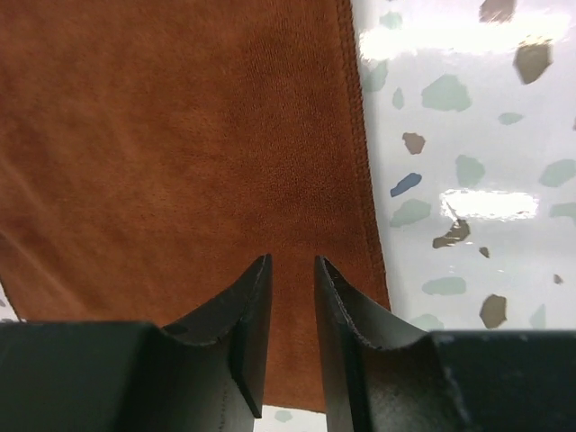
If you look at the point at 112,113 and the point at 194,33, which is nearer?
the point at 194,33

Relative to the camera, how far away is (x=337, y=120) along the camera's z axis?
16.3 cm

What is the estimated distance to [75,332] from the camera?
3.4 cm

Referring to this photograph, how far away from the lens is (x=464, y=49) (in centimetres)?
14.2

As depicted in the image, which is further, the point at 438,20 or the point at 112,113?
the point at 112,113

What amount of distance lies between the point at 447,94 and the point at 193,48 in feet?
0.39

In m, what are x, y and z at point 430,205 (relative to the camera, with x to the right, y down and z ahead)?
(0.065, -0.008, 0.168)

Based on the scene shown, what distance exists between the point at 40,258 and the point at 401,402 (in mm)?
286

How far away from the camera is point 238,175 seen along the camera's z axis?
0.18 metres

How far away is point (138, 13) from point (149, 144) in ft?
0.21

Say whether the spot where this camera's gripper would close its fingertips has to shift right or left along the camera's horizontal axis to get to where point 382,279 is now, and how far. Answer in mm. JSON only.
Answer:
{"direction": "right", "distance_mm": 48}

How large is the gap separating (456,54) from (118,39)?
0.525ft

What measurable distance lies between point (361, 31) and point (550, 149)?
0.307 feet

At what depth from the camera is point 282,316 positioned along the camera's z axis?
212 mm

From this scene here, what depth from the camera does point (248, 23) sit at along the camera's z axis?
0.16 m

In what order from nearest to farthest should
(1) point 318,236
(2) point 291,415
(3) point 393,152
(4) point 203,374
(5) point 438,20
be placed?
(4) point 203,374 → (5) point 438,20 → (3) point 393,152 → (1) point 318,236 → (2) point 291,415

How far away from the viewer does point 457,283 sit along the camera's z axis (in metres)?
0.18

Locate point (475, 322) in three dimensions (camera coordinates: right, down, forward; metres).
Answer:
(0.094, 0.053, 0.184)

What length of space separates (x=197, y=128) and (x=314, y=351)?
146 mm

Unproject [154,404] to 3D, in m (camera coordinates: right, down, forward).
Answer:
(-0.015, 0.020, 0.038)

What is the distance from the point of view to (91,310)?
25.7 cm

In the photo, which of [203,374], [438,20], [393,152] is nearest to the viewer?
[203,374]

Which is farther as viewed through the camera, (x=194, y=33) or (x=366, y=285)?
(x=366, y=285)

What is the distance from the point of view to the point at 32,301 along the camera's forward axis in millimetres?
275

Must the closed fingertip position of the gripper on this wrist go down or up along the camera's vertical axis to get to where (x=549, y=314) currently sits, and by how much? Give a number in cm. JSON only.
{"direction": "down", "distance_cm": 2.8}

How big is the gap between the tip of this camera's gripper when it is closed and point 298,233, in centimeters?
4.2

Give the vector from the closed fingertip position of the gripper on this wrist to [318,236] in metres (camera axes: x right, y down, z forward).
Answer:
(0.014, -0.010, 0.038)
